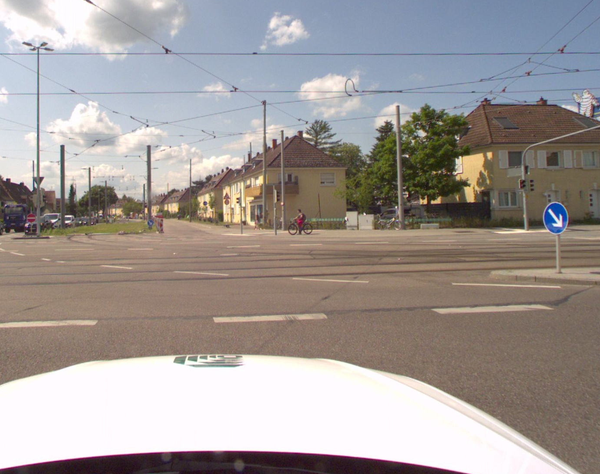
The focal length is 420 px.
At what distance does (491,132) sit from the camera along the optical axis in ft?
116

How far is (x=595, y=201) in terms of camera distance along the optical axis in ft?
124

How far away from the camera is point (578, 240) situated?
1948 centimetres

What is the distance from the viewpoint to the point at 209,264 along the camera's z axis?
11.4 m

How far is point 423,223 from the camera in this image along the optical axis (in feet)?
107

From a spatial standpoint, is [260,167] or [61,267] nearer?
[61,267]

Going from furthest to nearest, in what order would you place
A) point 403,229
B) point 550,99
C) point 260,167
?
1. point 260,167
2. point 550,99
3. point 403,229

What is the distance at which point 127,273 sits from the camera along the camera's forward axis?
9552mm

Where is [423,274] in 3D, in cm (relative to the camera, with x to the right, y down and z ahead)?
(244, 73, 991)

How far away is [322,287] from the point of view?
8155 millimetres

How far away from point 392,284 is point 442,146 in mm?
25831

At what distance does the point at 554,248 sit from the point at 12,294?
16.1 m

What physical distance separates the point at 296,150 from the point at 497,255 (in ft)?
117

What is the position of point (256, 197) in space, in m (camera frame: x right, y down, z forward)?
(-5.46, -4.56, 49.70)

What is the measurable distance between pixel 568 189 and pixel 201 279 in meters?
35.2

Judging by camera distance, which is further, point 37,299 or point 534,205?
point 534,205

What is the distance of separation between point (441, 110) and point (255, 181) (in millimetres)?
23253

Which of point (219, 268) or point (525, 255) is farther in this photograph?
point (525, 255)

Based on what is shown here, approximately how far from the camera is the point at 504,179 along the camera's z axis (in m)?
34.9

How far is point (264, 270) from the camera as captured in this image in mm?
10273

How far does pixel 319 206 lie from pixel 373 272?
122 feet

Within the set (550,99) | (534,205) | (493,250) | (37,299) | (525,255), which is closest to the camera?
(37,299)

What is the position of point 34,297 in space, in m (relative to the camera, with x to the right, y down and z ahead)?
(-4.55, 1.08, 6.53)
